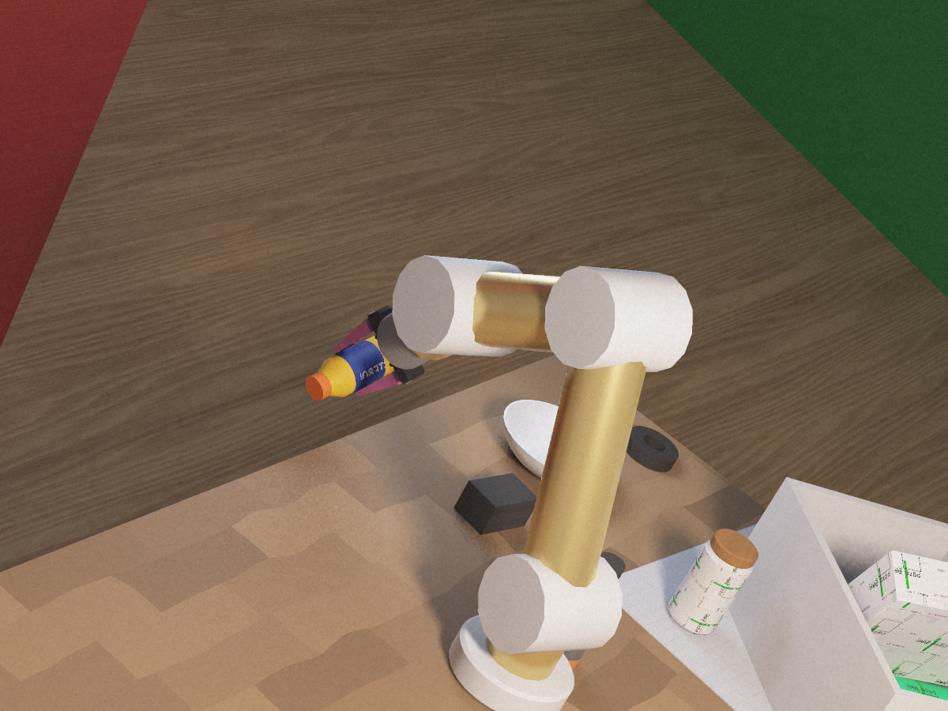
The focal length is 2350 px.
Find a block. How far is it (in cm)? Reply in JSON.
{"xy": [496, 503], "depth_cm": 267.6}
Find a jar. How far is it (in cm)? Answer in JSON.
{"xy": [712, 582], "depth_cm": 267.4}
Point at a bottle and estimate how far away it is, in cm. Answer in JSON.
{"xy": [349, 370], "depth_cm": 265.8}
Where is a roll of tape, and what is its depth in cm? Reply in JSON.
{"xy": [652, 449], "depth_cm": 301.3}
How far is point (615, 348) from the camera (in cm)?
230.2
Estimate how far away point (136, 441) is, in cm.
398.4
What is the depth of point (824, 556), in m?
2.642
